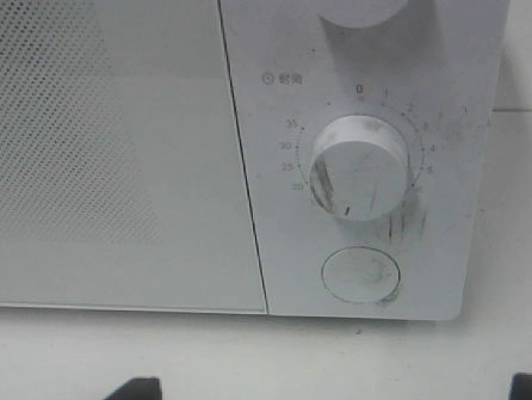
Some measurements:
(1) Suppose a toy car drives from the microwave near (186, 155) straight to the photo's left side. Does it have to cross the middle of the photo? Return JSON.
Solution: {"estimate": "no"}
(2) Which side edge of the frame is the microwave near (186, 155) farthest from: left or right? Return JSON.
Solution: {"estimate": "right"}
